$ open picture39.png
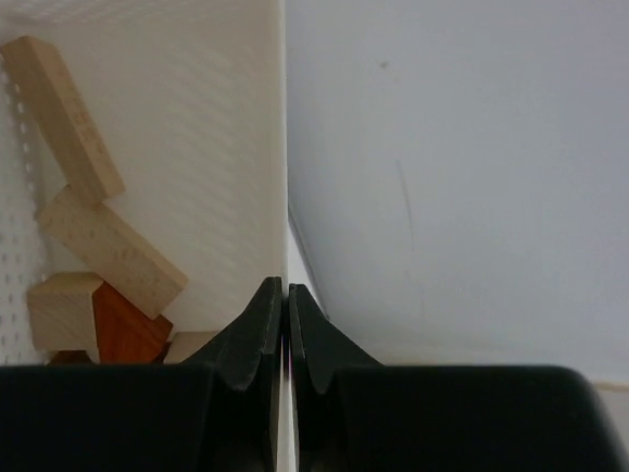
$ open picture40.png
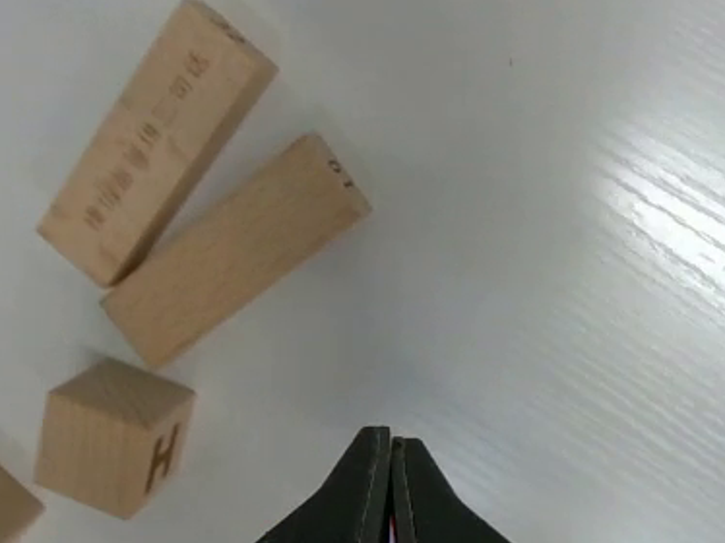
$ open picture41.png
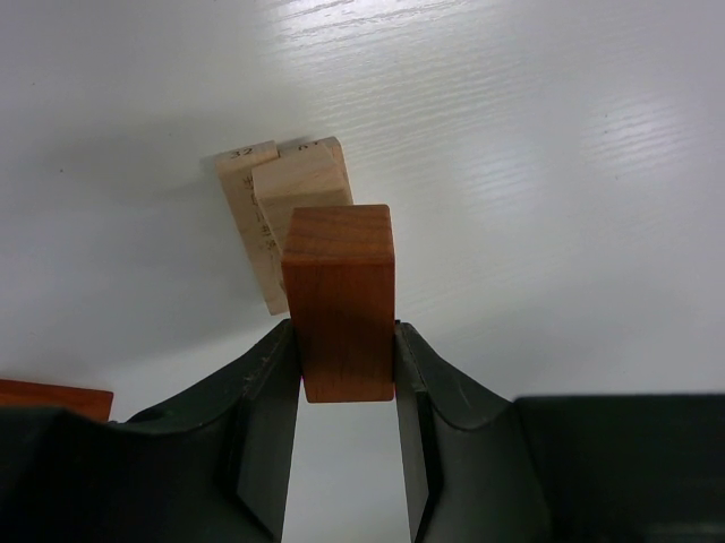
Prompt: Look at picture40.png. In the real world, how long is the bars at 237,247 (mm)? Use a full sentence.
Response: The longest side of the bars at 237,247 is approximately 76 mm.

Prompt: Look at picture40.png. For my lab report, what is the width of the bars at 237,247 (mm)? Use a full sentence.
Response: A grasp on the bars at 237,247 requires a jaw opening of about 25 mm.

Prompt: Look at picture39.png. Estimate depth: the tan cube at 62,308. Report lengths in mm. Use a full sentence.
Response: The tan cube at 62,308 lies at roughly 218 mm from the camera.

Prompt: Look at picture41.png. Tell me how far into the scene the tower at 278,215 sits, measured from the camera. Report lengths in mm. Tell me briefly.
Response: The depth at the tower at 278,215 is 150 mm.

